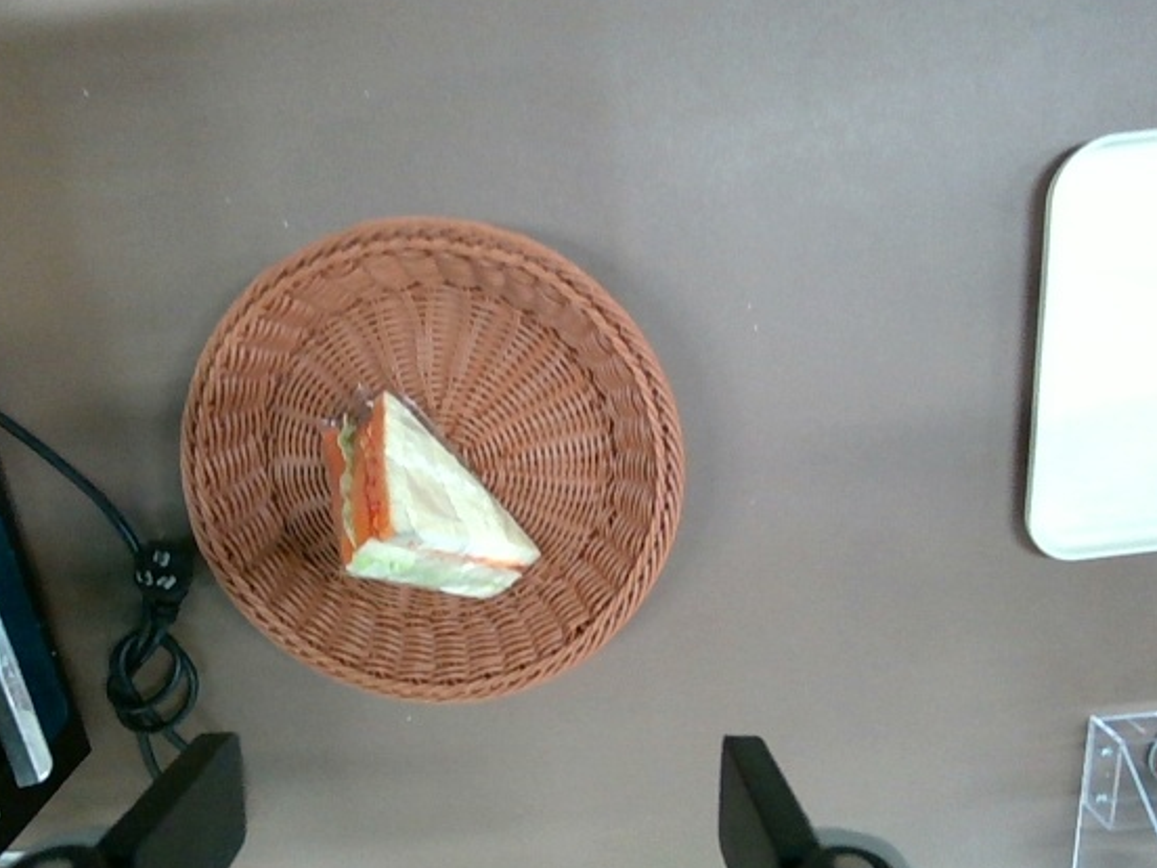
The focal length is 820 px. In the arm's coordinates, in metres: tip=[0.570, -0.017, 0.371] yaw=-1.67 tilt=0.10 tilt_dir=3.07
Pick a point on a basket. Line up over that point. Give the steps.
Basket: at (564, 309)
Where the gripper would land: (524, 421)
Error right in the picture: about 0.025 m
Error up in the picture: about 0.070 m
Picture right, in the arm's axes = (cos(yaw), sin(yaw)) = (cos(-1.67), sin(-1.67)) = (-0.099, -0.995)
Picture up, in the arm's axes = (-sin(yaw), cos(yaw)) = (0.995, -0.099)
Move = error right * picture right + error up * picture up = 0.025 * (-0.099, -0.995) + 0.070 * (0.995, -0.099) = (0.067, -0.032) m
Goal = tip + move = (0.570, -0.017) + (0.067, -0.032) = (0.637, -0.049) m
Distance to move = sqrt(0.067^2 + (-0.032)^2) = 0.074 m
Lined up already (within 0.02 m)? 0.074 >= 0.02, so no
